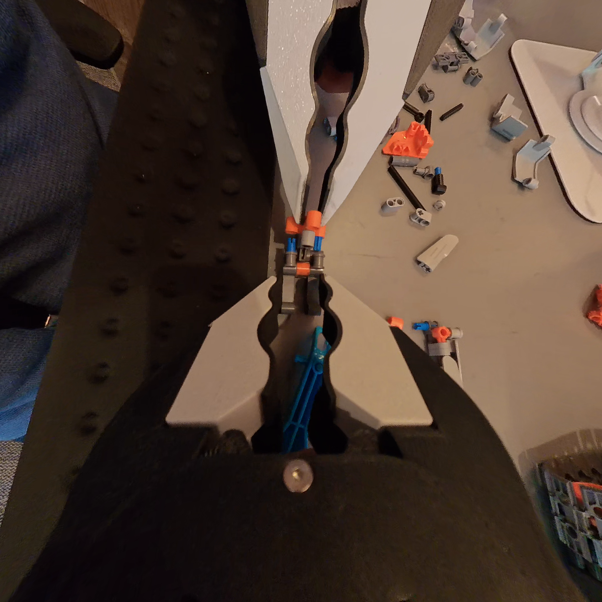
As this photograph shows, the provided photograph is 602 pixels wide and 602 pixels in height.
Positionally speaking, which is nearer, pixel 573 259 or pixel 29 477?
pixel 29 477

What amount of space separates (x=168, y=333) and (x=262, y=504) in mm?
103

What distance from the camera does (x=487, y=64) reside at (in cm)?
26.7

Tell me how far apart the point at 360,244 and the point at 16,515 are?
21.9cm

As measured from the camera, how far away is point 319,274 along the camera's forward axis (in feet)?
0.467

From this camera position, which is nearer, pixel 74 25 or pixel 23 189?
pixel 23 189

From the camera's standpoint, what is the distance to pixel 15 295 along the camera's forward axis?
0.140 metres

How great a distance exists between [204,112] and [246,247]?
0.094m

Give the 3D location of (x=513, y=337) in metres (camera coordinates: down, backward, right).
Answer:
(0.028, -0.194, 0.163)

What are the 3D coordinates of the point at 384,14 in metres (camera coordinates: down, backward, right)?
(-0.112, -0.099, 0.033)

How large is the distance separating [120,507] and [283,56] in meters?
0.149

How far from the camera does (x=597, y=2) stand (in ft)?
1.144

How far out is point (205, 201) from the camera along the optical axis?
0.481 ft

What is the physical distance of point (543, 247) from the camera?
22.2 cm

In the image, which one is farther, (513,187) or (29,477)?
(513,187)

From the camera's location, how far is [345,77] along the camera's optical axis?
0.480 feet

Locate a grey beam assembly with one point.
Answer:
[301,280]

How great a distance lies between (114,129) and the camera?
0.146 metres
